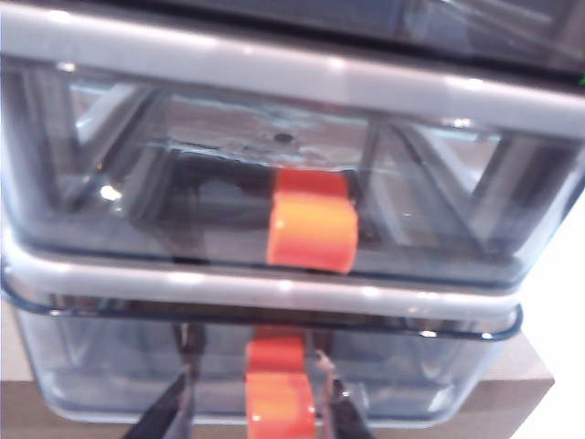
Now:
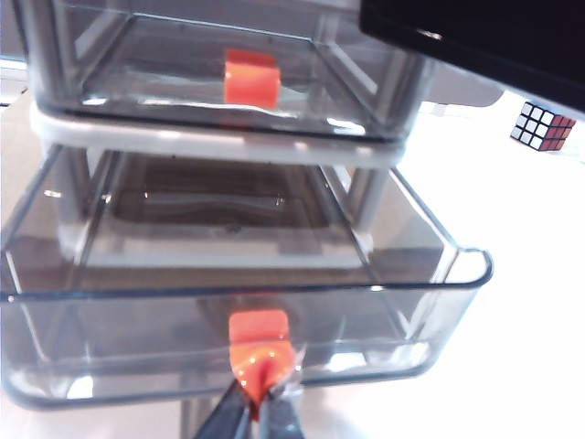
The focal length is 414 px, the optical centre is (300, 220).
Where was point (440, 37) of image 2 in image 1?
moved
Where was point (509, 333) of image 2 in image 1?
out of view
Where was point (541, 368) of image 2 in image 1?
out of view
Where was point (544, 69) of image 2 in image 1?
moved
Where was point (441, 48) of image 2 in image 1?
moved
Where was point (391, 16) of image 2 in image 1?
moved
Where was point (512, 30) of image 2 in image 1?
moved
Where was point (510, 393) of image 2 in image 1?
out of view
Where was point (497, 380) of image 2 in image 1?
out of view
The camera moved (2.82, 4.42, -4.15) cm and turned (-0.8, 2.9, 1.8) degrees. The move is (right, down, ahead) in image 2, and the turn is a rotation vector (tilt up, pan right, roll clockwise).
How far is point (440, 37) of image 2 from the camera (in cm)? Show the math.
In image 1: it moved, so can't triangulate
Depth by eye ≈ 11.7 cm
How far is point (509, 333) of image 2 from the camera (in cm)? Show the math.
In image 1: out of view, so can't triangulate
Depth by eye ≈ 30.4 cm
